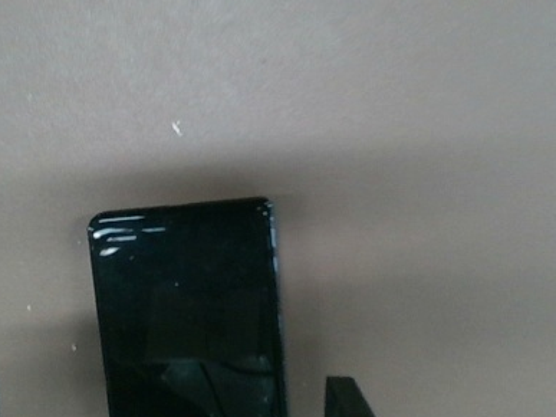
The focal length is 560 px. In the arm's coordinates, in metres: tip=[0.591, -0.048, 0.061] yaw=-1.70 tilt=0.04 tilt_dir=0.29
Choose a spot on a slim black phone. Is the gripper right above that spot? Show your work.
Slim black phone: pixel (193, 364)
Spot straight below the gripper: (176, 330)
Gap right in the picture ≈ 0.006 m
Gap up in the picture ≈ -0.013 m
Picture right, in the arm's axes = (cos(yaw), sin(yaw)) = (cos(-1.70), sin(-1.70)) = (-0.129, -0.992)
Picture up, in the arm's axes = (-sin(yaw), cos(yaw)) = (0.992, -0.129)
Move = gap right · picture right + gap up · picture up = 0.006 · (-0.129, -0.992) + (-0.013) · (0.992, -0.129) = (-0.014, -0.004) m
Goal = tip + move = (0.591, -0.048) + (-0.014, -0.004) = (0.577, -0.052) m
Distance to move = √((-0.014)² + (-0.004)²) = 0.015 m
Lined up (within 0.02 m)? 0.015 < 0.02, so yes
